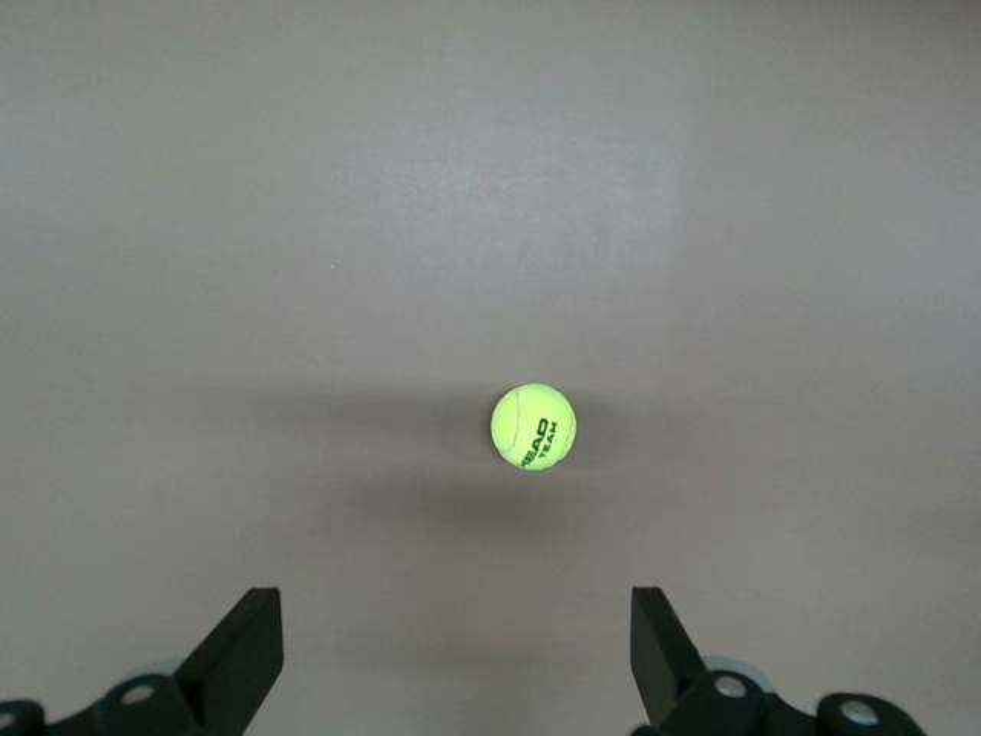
> How much lateral travel brings the tool tip in line with the yellow-green tennis ball at x=532, y=422?
a) right 3.9 cm
b) left 3.9 cm
a)
> Along the approach vector, what's the offset from the TCP to the yellow-green tennis ball at x=532, y=422?
a) 57.0 cm
b) 30.7 cm
b)
